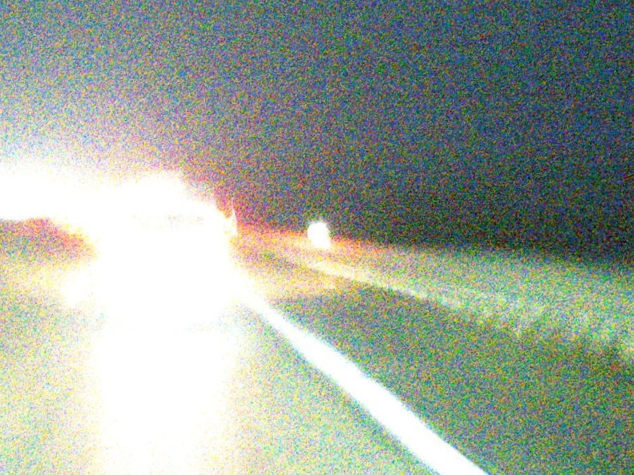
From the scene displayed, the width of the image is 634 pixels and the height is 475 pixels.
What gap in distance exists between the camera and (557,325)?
658 inches

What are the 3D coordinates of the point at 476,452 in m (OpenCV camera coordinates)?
(1.09, 1.41, 8.19)

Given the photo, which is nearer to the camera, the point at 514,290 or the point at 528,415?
the point at 528,415

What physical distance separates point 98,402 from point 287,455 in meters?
2.45

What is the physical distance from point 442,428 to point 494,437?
376 millimetres

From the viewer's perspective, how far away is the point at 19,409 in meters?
9.31

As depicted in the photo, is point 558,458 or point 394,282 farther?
point 394,282

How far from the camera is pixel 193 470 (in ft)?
24.0

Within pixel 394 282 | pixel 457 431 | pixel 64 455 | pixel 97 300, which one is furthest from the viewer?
pixel 394 282

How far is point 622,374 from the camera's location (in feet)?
44.2

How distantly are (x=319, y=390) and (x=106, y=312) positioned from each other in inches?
207

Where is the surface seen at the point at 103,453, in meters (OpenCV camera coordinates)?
(-1.45, 1.41, 7.82)

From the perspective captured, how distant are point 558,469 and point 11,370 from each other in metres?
6.14

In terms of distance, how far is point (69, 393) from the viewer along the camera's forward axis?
10646 mm

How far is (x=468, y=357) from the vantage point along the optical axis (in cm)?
1431

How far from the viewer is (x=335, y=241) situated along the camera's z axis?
127ft

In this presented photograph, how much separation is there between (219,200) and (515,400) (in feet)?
20.6

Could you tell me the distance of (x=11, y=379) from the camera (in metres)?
11.1

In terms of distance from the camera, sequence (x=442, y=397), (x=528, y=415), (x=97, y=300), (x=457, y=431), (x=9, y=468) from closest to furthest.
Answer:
(x=9, y=468) → (x=457, y=431) → (x=528, y=415) → (x=442, y=397) → (x=97, y=300)

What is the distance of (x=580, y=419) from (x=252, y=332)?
6478mm

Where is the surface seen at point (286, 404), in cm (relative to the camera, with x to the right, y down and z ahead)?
(-26, 138, 1010)

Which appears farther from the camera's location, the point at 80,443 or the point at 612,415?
the point at 612,415

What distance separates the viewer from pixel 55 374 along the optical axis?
38.1 feet
